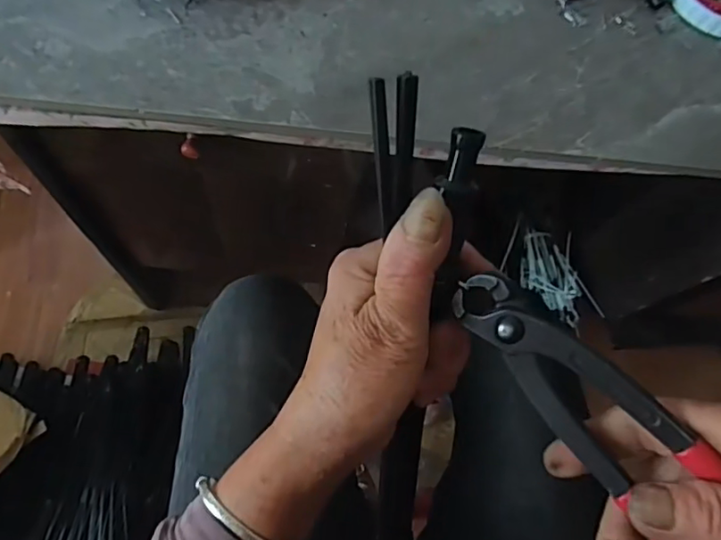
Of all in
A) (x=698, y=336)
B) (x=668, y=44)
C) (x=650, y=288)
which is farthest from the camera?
(x=698, y=336)

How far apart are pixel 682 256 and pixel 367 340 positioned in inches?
31.28

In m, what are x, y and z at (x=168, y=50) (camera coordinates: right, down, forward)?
(-0.129, -0.147, 0.370)

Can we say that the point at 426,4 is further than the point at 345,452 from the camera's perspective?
Yes

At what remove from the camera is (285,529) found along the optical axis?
246 mm

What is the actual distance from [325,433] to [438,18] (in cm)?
31.0

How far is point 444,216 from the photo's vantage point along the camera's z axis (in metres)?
0.220

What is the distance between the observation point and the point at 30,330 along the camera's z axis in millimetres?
1046

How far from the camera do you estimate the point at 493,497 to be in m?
0.502

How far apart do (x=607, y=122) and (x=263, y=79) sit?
0.774ft

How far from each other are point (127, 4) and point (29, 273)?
886mm

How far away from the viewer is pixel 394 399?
0.235 m

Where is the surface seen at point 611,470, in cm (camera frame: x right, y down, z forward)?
(9.8, 7.9, 22.7)

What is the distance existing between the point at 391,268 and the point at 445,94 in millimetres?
202

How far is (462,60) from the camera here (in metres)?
0.396

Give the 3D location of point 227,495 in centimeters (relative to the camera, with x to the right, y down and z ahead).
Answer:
(-5.8, 9.8, 24.5)

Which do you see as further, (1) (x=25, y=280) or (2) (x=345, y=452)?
(1) (x=25, y=280)

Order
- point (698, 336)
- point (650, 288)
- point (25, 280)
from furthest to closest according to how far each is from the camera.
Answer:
point (698, 336) > point (25, 280) > point (650, 288)

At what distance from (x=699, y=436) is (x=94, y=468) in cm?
86.6

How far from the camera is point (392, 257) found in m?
0.227

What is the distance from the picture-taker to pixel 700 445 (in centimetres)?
21.3

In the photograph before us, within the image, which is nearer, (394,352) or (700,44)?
(394,352)

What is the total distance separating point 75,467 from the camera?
2.803ft
